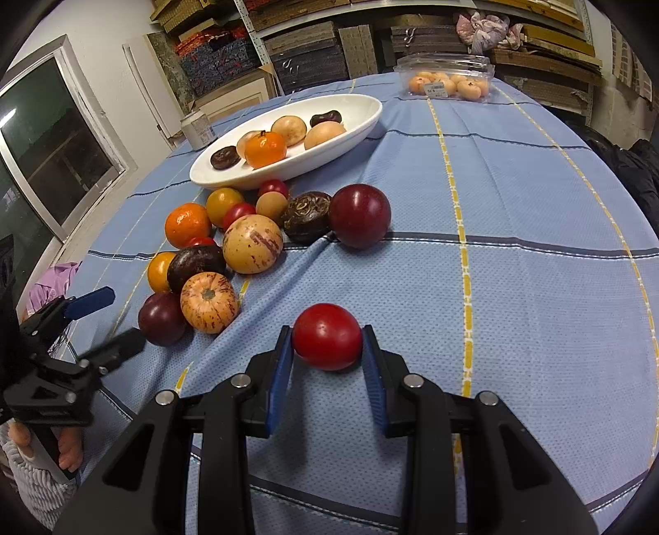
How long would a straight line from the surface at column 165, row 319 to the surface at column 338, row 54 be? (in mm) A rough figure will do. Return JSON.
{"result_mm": 1441}
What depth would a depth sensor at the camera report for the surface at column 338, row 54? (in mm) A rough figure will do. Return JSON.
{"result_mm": 963}
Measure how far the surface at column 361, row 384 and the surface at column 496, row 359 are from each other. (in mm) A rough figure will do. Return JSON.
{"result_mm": 71}
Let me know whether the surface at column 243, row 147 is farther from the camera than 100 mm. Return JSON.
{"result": true}
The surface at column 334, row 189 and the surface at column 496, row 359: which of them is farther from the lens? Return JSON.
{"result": "surface at column 334, row 189"}
